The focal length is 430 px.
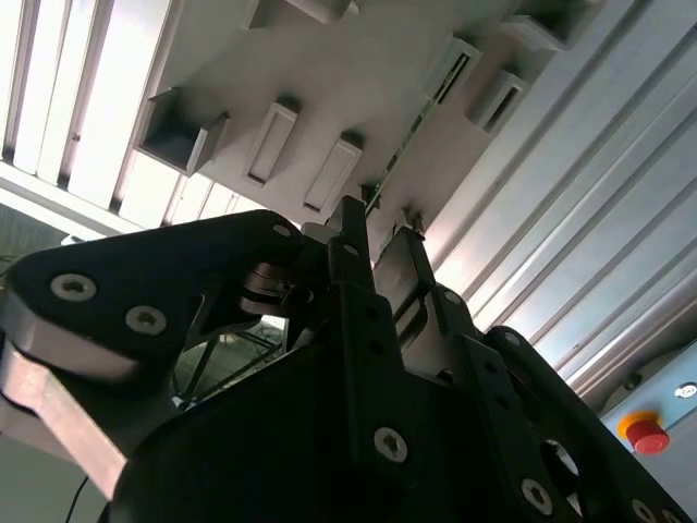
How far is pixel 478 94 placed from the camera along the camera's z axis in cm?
27.0

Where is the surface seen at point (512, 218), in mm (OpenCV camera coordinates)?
(123, -30, 320)

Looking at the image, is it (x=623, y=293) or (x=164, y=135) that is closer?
(x=164, y=135)

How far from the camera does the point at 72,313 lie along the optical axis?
0.07 metres

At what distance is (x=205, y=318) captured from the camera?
0.10 metres

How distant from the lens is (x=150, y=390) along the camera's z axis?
71 millimetres

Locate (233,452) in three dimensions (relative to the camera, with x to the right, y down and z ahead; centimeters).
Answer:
(-1.6, 2.8, 6.1)

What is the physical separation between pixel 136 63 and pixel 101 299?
260mm

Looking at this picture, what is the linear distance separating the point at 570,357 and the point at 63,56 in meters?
0.46

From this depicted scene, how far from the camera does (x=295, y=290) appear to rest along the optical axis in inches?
4.44

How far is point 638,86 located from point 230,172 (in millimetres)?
273

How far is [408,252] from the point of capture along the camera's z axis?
0.14 metres

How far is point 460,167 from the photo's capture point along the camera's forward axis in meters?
0.29

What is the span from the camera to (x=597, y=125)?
11.18 inches

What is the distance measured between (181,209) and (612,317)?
36.3 centimetres

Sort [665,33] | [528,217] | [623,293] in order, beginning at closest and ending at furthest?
[665,33] < [528,217] < [623,293]

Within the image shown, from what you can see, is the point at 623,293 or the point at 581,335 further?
the point at 581,335

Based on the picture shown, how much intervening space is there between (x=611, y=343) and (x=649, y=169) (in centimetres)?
15.9

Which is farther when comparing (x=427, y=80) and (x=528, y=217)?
(x=528, y=217)

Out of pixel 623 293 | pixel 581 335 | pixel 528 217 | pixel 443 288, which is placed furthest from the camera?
pixel 581 335

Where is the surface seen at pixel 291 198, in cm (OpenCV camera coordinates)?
(-4.0, -4.2, 30.9)

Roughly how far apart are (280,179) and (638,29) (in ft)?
0.79

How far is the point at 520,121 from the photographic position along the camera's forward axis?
0.28 m
